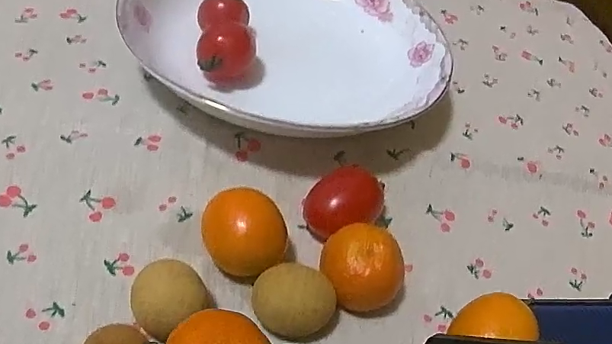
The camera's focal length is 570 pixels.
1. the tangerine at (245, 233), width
3.2 centimeters wide.
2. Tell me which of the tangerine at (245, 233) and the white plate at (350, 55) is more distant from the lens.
the white plate
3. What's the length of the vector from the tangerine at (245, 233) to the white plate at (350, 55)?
Roughly 17.0 centimeters in a straight line.
